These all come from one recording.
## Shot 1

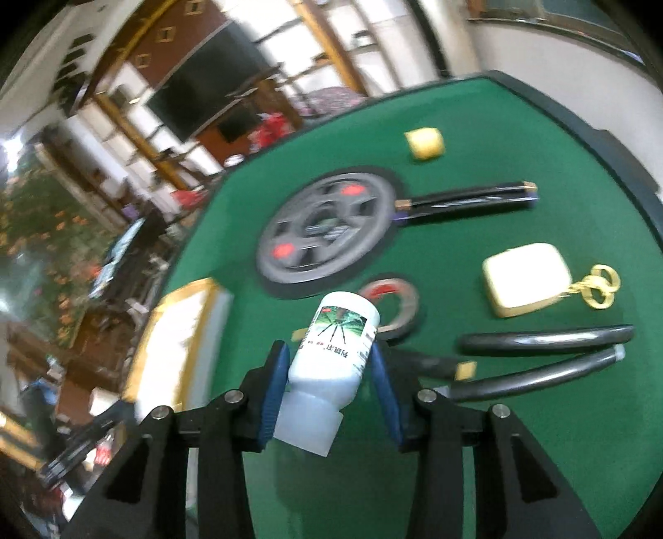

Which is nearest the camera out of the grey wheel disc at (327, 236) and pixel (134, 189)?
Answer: the grey wheel disc at (327, 236)
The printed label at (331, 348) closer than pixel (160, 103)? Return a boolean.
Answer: true
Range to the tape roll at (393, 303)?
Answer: 0.209 meters
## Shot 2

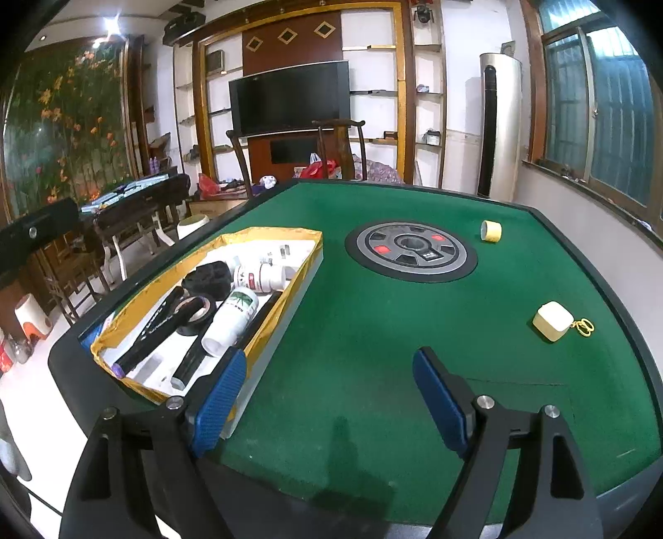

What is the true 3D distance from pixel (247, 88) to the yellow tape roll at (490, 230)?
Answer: 2.577 meters
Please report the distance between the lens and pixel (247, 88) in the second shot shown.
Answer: 1.889 meters
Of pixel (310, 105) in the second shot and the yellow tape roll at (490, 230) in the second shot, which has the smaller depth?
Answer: the yellow tape roll at (490, 230) in the second shot
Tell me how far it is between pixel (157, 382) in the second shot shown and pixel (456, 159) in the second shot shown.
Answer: 2.493 meters
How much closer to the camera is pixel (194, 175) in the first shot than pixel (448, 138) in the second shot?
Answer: 0.591 meters
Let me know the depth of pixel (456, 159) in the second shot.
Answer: 1.936 meters
